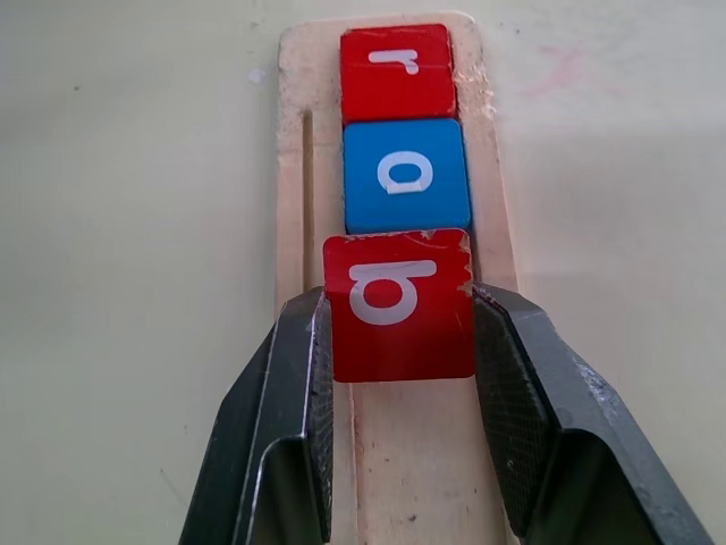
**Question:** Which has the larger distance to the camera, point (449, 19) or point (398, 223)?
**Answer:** point (449, 19)

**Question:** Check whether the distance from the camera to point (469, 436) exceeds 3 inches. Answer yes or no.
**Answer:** yes

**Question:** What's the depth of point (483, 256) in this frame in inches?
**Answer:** roughly 4 inches

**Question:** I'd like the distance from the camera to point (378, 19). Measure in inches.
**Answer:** roughly 5 inches

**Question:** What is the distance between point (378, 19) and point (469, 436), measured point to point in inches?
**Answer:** roughly 5 inches

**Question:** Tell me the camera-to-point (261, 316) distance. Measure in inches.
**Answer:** roughly 4 inches

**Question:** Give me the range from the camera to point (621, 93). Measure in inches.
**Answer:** roughly 5 inches

